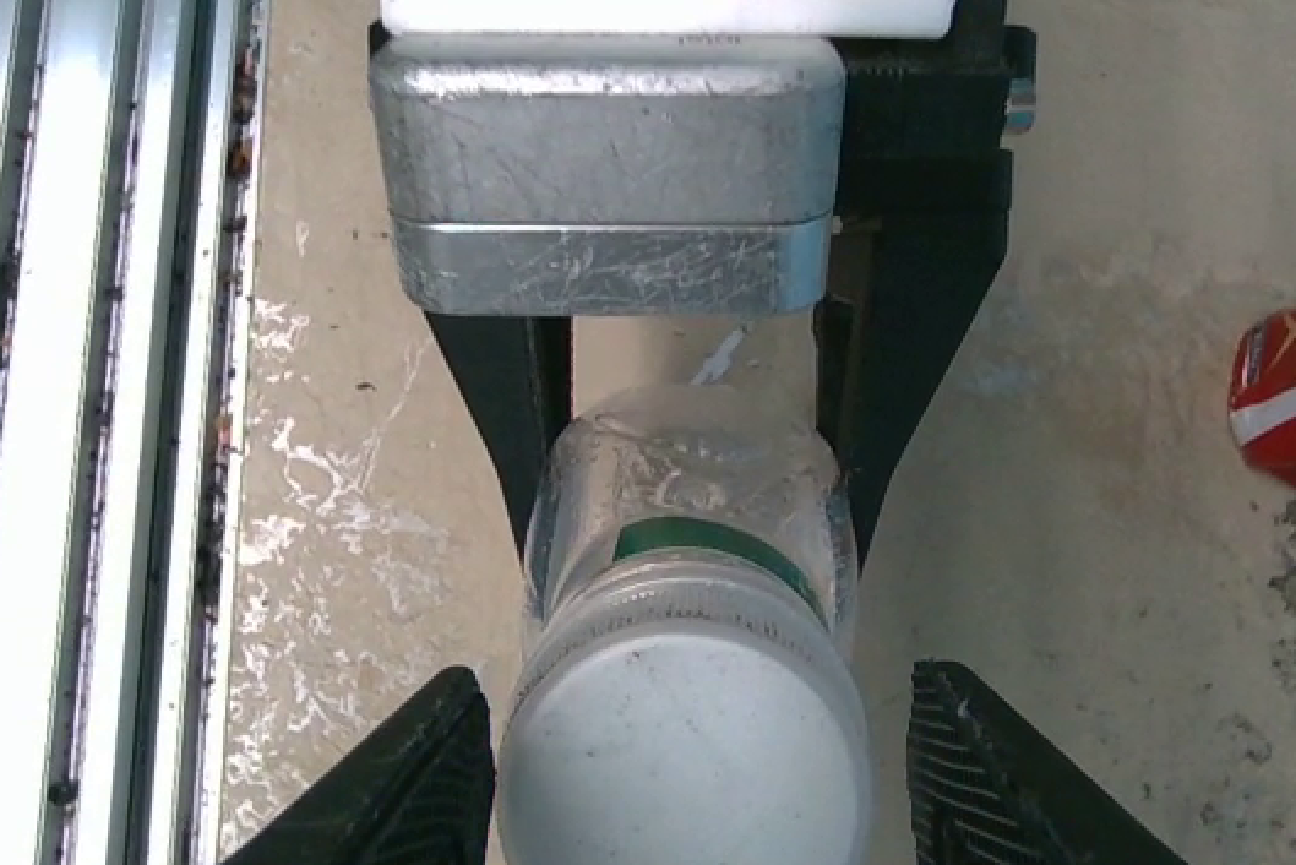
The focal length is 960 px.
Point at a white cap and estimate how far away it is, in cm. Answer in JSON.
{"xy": [687, 741], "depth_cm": 9.4}
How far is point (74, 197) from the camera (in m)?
0.298
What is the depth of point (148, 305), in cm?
29.8
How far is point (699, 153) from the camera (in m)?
0.081
